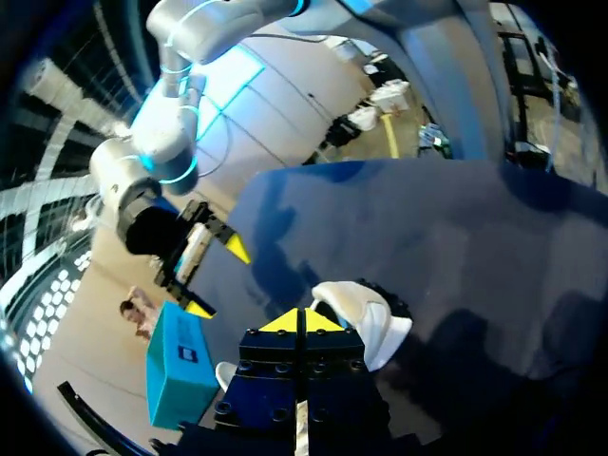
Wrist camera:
### What's the z-distance of the shoe located at 370,318 from the camera in meters?
0.158 m

### What's the camera depth reading for the spot at pixel 351,153 in meters?
1.944 m

### The shoe located at 370,318 and the spot at pixel 148,312: distance in meters?
2.213 m

### Estimate the camera's range to the spot at pixel 404,98. Give it in meters.
1.518 m

### Which one is deeper in the image, the spot at pixel 465,146 or the spot at pixel 148,312?
the spot at pixel 148,312

### What's the depth to the spot at pixel 270,109 in meters?
1.901 m

### Who is nearer to the camera, the spot at pixel 215,223 or the spot at pixel 206,340?
the spot at pixel 215,223

